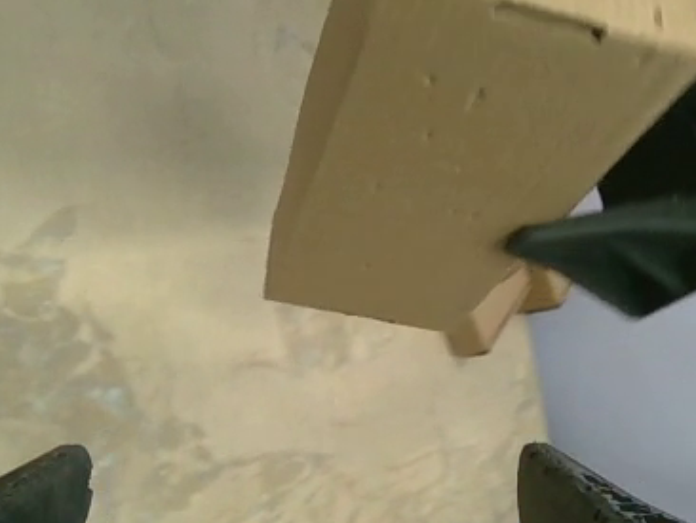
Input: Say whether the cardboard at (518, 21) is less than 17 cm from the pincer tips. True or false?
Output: true
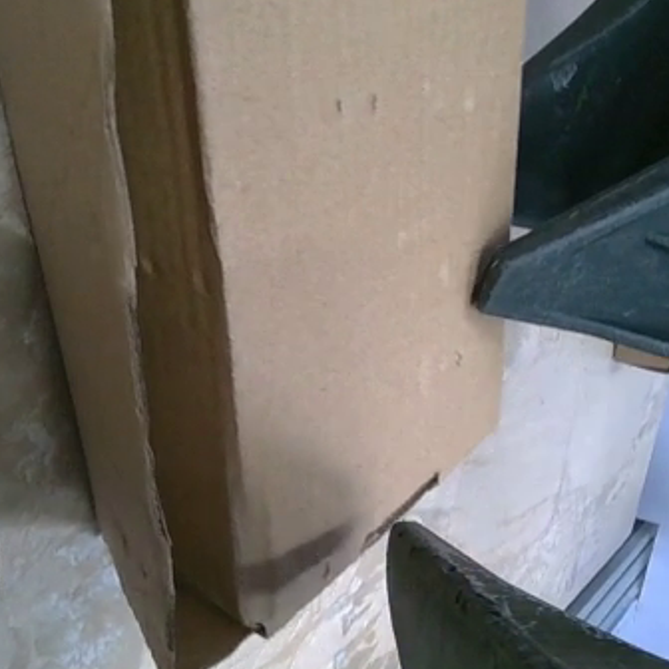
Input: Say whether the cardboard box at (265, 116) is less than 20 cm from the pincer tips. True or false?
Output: true
